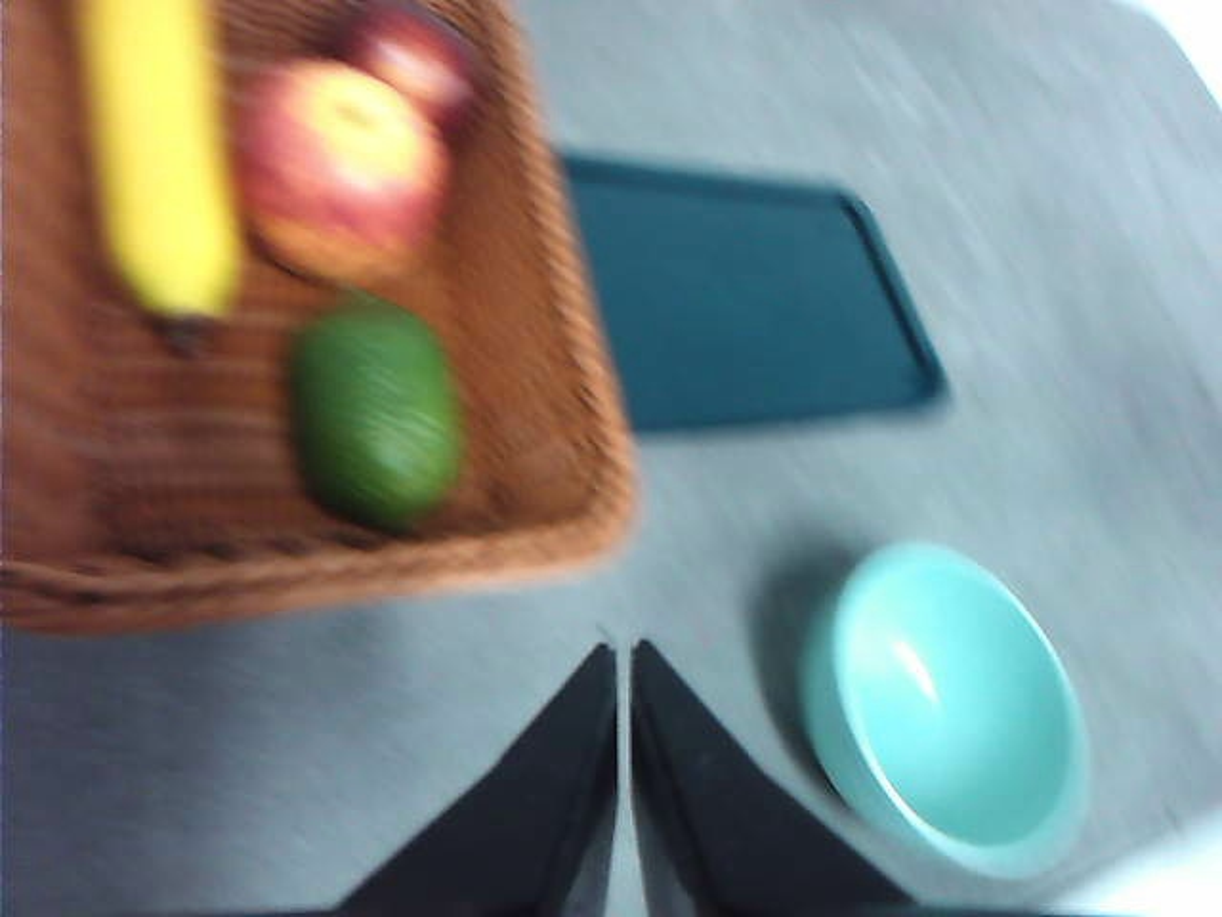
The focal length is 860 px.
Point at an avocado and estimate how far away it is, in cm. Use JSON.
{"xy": [377, 413], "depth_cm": 27.3}
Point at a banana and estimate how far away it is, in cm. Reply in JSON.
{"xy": [159, 161], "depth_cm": 28.7}
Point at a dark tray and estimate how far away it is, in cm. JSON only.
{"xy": [745, 287], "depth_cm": 47.5}
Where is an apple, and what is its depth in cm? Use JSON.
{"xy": [346, 161], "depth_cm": 29.6}
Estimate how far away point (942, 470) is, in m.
0.480
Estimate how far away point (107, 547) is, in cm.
27.1
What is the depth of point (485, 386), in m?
0.345
